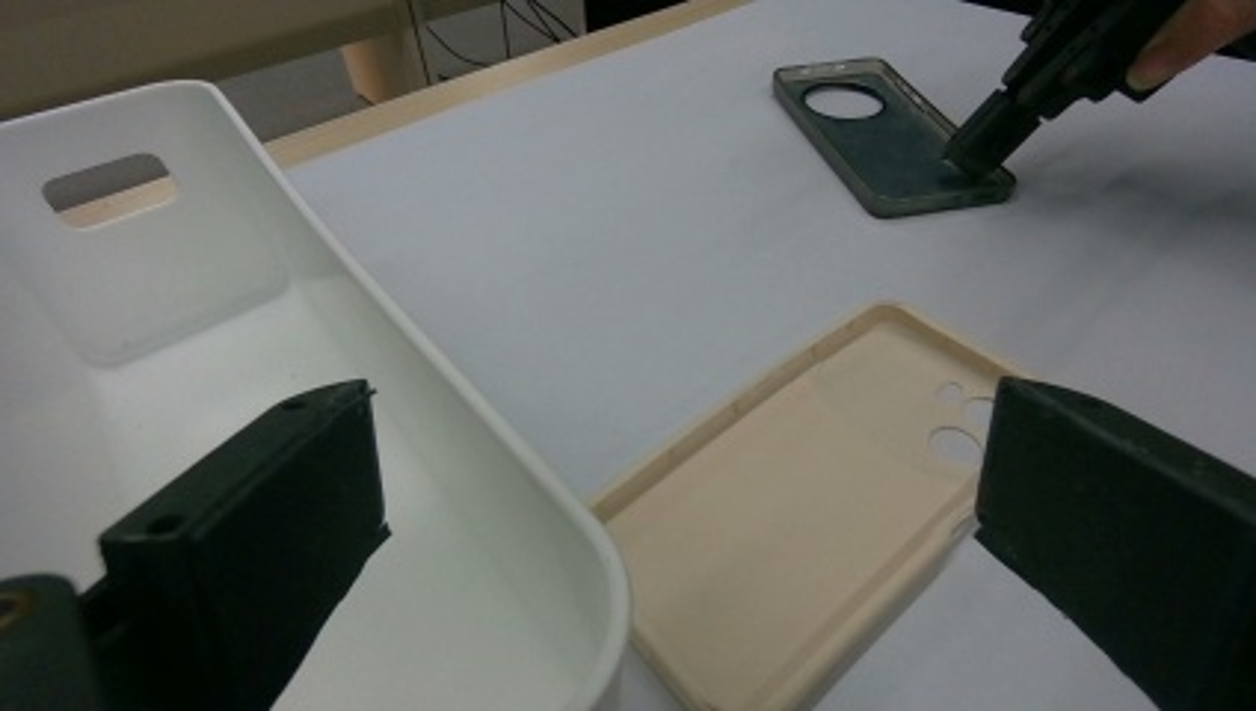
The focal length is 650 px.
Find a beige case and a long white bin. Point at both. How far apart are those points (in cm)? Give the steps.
Beige case: pixel (786, 522), depth ≈ 20.8 cm
Long white bin: pixel (191, 309), depth ≈ 28.5 cm
Offset in the image plane ≈ 25.8 cm
Depth offset = 28.5 - 20.8 = 7.7 cm
Distance = √(offset in the image plane² + depth offset²) = √(25.8² + 7.7²) = 26.9 cm
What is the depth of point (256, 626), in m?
0.064
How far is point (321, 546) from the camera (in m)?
0.076
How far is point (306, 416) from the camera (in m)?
0.079
